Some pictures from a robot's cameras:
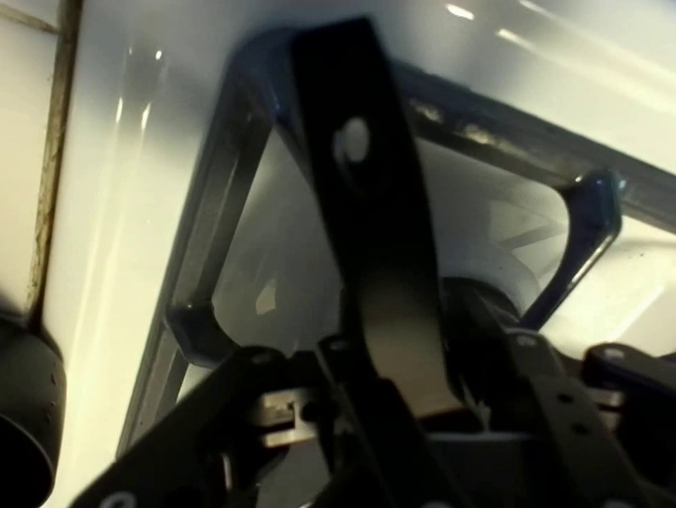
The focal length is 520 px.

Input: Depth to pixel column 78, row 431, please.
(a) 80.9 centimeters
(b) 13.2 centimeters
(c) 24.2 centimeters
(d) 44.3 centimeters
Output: c
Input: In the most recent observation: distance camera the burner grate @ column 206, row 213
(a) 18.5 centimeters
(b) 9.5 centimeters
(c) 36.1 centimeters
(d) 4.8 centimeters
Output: a
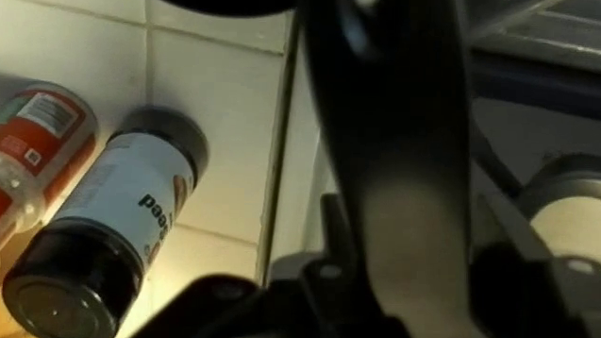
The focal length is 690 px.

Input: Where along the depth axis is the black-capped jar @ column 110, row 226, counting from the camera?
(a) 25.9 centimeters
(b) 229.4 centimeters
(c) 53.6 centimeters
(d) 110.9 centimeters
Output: a
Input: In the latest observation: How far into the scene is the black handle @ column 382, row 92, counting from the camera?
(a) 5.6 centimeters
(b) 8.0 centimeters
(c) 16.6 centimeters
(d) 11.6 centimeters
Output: d
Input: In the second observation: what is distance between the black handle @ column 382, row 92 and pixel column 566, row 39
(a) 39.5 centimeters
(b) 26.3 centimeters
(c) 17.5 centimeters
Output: c
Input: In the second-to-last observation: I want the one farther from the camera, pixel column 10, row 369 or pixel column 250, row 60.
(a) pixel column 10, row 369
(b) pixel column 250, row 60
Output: a
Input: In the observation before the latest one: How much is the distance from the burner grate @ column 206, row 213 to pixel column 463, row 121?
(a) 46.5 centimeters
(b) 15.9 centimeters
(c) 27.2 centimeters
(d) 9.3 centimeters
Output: d
